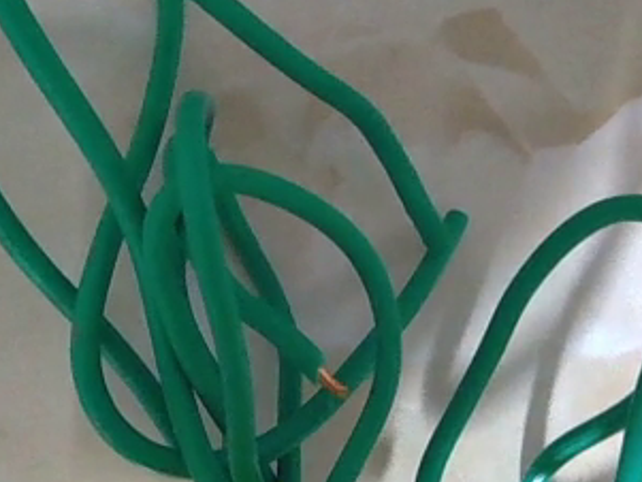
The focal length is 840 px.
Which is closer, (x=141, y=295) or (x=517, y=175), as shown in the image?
(x=141, y=295)

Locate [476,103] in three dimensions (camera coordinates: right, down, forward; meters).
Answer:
(0.020, -0.018, 0.112)

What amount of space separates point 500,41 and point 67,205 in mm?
60

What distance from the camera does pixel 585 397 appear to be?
11.5 cm

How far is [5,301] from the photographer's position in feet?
0.306

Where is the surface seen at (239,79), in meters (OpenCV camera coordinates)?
(-0.010, -0.020, 0.102)

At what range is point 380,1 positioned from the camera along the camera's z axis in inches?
4.25

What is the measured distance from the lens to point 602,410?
116 mm

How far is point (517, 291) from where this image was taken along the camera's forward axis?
11.1cm

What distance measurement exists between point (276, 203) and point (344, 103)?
0.019m

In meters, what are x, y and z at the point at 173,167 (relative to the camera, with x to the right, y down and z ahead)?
(-0.014, -0.007, 0.080)

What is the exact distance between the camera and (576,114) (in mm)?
116

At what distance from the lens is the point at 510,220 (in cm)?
11.2

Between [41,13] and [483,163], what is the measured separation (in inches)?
2.28

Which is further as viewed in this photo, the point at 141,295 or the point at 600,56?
the point at 600,56

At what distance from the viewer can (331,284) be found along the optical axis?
105 mm

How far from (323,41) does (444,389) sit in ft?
0.153

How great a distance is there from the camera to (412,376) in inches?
4.24

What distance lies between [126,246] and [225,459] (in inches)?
1.18

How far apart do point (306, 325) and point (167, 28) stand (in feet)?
0.129
